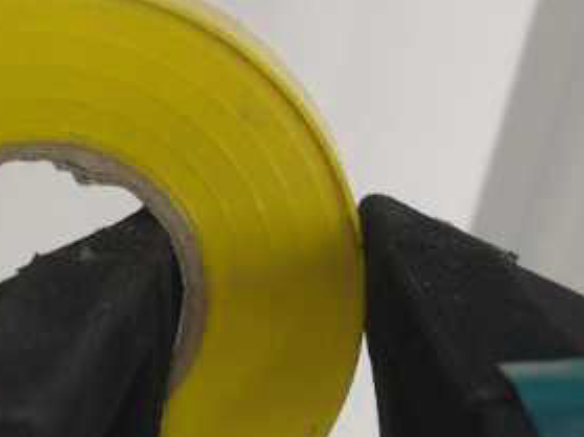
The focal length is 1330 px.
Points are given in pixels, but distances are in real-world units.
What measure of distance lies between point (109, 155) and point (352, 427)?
0.199m

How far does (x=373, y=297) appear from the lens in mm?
153

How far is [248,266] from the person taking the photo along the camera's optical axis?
0.152m

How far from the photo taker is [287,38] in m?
0.326

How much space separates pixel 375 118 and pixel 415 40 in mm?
21

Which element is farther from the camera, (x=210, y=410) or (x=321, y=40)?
(x=321, y=40)

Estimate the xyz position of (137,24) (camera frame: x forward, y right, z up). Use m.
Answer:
(0.143, -0.017, 0.021)

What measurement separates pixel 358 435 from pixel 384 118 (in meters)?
0.080

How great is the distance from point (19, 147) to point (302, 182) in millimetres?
32

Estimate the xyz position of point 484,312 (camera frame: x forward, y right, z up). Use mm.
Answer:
(118, 17, -8)

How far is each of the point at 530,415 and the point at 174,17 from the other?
0.222 ft

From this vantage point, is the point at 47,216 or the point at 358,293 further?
the point at 47,216

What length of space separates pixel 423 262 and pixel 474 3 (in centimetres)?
20.4

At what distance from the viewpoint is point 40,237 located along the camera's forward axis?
0.328 meters

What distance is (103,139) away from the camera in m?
0.147

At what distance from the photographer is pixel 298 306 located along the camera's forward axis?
0.154 meters

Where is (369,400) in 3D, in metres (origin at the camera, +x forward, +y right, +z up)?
(0.334, 0.019, -0.045)

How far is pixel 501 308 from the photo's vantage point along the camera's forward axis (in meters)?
0.118

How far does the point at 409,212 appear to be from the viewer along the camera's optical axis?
15.8cm

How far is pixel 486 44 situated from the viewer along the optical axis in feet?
1.075
